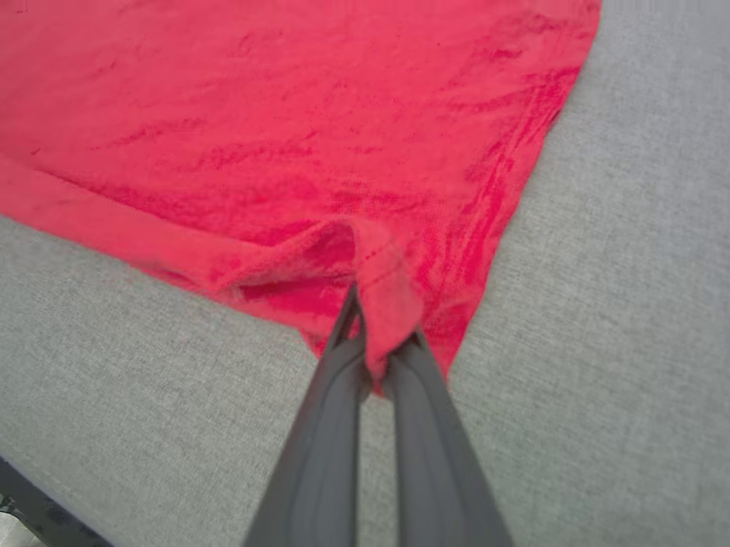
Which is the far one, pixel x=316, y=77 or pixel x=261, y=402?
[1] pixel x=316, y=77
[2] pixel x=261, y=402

[1] pixel x=316, y=77

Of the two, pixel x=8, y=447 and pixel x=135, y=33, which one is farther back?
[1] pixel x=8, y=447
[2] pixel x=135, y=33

[2] pixel x=135, y=33

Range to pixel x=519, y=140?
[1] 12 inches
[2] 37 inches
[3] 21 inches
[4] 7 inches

[4] 7 inches

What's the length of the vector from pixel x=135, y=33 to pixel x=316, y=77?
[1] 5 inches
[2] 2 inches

[1] 5 inches

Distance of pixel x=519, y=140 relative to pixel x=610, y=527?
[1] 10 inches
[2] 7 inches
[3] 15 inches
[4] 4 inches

[2] 7 inches

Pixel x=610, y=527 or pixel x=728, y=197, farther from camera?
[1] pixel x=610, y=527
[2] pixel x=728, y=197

[2] pixel x=728, y=197

